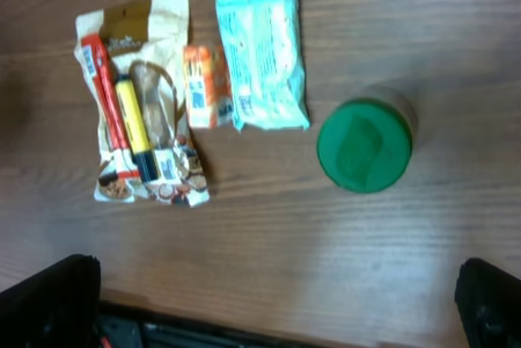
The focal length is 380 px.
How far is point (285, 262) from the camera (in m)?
0.411
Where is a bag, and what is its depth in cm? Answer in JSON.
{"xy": [138, 104], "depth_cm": 39.4}
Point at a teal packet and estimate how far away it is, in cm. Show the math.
Location: (262, 58)
Edge pixels: (227, 62), (301, 56)
Size in pixels = sqrt((301 - 227)**2 + (62 - 56)**2) = 74 px
Physical size ~ 6.8 cm
Distance = focal length * physical size / size in pixels = 380 * 6.8 / 74 = 34.9 cm
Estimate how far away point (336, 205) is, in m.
0.371
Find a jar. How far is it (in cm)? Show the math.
Location: (365, 145)
Edge pixels: (338, 108), (403, 173)
Size in pixels = sqrt((403 - 338)**2 + (173 - 108)**2) = 92 px
Physical size ~ 6.2 cm
Distance = focal length * physical size / size in pixels = 380 * 6.2 / 92 = 25.6 cm
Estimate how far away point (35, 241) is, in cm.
58.4
